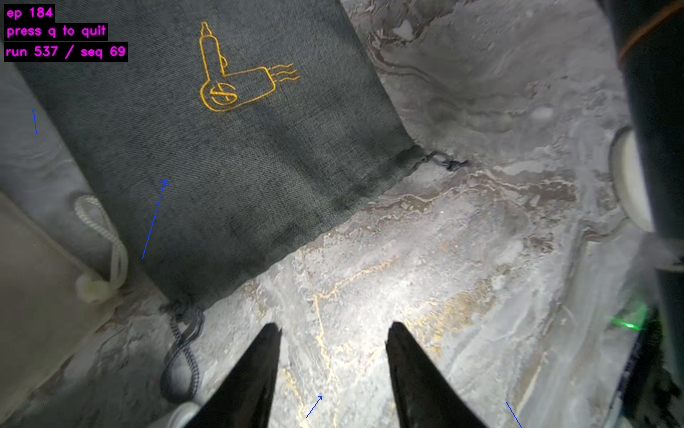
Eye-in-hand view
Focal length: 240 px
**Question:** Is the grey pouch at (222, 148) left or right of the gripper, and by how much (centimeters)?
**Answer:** left: 7.9 cm

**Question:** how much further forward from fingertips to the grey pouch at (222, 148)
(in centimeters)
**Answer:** 10.1 cm

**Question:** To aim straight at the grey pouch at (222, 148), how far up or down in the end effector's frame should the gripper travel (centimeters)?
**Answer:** up: 4.5 cm

